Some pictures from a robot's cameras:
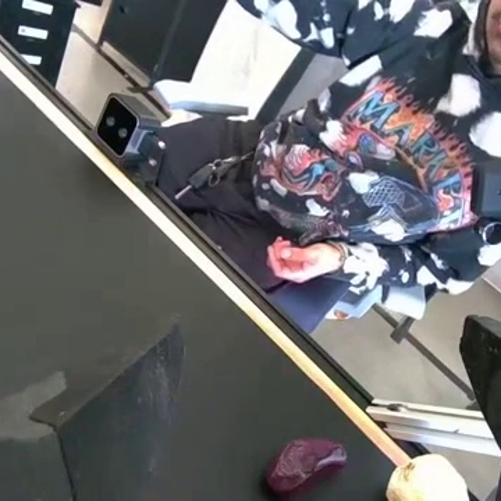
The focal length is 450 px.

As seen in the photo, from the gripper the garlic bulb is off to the right.
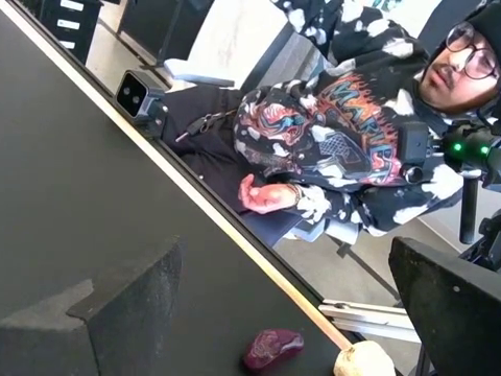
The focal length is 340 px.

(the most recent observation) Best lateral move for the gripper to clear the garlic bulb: left.
